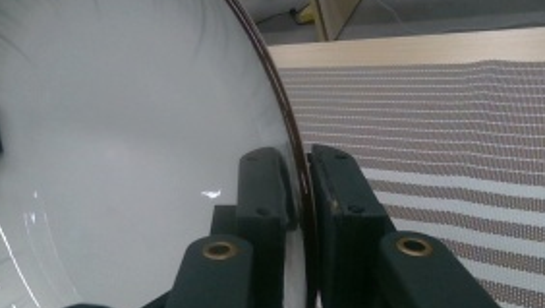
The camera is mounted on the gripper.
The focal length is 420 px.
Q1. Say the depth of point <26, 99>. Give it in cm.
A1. 17.2 cm.

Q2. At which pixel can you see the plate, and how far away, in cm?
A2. <107, 138>, 16.6 cm

